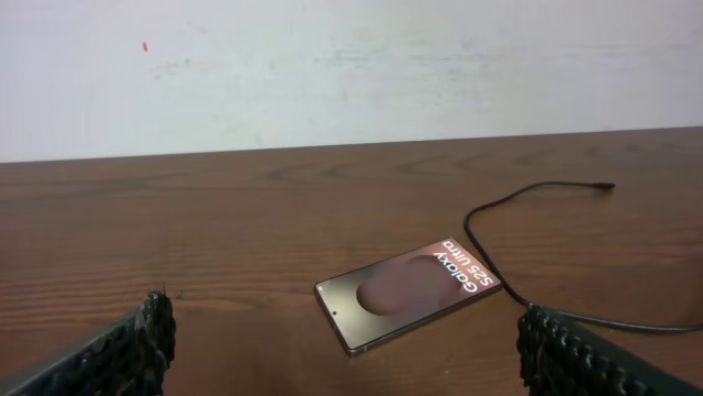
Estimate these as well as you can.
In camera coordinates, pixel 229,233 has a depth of 16.0 in.
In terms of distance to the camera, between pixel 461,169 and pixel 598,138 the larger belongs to pixel 598,138.
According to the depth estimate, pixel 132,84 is 20.6 in from the camera.
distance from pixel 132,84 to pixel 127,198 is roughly 7.1 in
